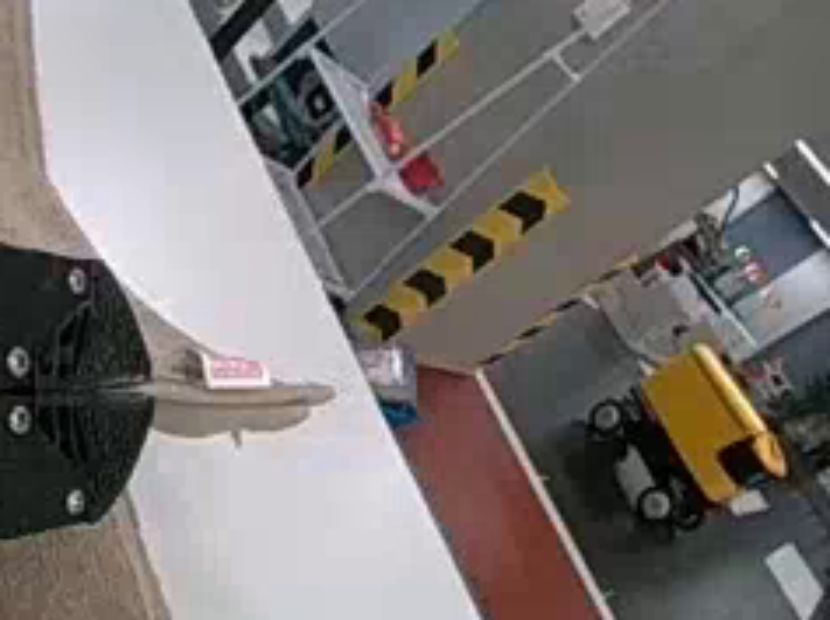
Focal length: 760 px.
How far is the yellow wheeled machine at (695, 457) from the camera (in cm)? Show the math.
Physical span ≈ 74.0 cm
Endpoints: (649, 376), (722, 504)
Span in pixels = sqrt((722 - 649)^2 + (504 - 376)^2) = 147 px
Depth = focal length * physical span / span in pixels = 760 * 74.0 / 147 = 382.6 cm
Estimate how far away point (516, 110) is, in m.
2.244
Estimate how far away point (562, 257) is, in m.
2.548
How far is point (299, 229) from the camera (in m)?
2.445
